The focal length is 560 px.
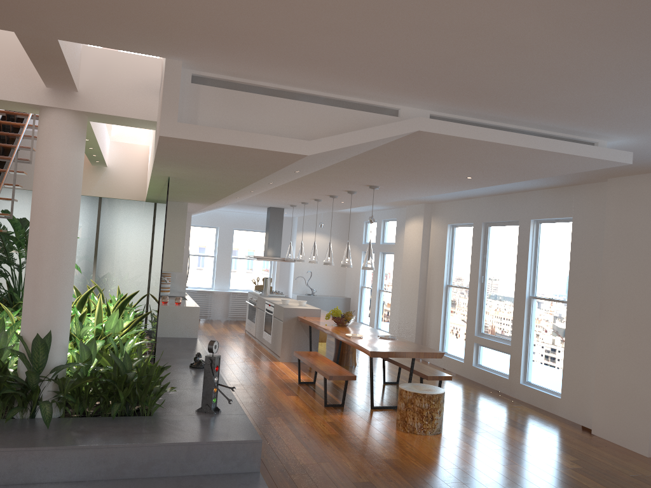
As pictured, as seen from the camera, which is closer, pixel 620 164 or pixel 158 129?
pixel 158 129

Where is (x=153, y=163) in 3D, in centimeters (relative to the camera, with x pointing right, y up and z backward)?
(-131, 61, -429)

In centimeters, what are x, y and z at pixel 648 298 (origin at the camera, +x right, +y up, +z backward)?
(310, -52, -543)

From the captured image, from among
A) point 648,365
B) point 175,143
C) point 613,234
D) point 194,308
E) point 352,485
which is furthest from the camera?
point 194,308

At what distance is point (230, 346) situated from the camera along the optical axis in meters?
9.63

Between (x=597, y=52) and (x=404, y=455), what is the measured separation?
3.55 m

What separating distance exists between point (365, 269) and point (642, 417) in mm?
3137

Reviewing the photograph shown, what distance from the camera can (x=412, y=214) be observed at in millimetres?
10248

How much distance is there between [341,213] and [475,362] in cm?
591

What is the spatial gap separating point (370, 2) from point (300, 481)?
3308mm

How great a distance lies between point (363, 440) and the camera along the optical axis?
5.18m

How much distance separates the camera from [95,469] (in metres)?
3.53

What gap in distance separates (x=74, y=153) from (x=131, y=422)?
1988 millimetres

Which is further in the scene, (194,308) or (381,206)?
(381,206)

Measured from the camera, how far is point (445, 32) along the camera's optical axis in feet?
8.32

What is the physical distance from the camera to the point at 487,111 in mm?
3768

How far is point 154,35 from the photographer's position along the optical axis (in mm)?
2837

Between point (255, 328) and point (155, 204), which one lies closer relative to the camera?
point (155, 204)

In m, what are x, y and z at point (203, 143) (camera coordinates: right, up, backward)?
(-0.72, 0.59, -3.32)

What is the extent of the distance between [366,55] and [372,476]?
3103mm

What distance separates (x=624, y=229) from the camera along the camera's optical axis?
5751 mm

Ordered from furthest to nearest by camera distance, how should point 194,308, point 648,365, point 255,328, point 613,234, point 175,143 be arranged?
point 255,328
point 194,308
point 613,234
point 648,365
point 175,143

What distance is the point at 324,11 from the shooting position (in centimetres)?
241
